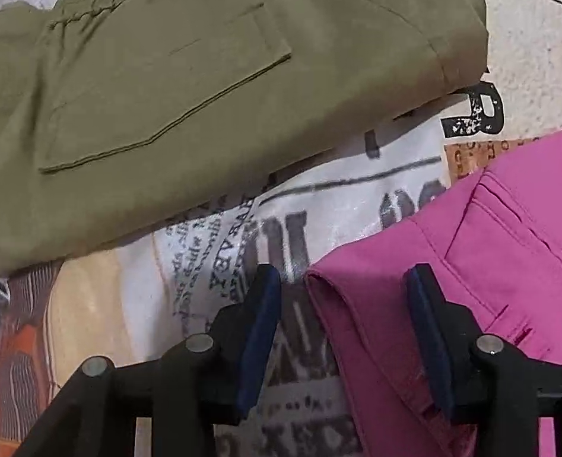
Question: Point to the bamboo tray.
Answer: I can't find the bamboo tray in this picture.

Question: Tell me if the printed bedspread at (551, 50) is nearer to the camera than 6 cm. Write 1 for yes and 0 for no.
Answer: 0

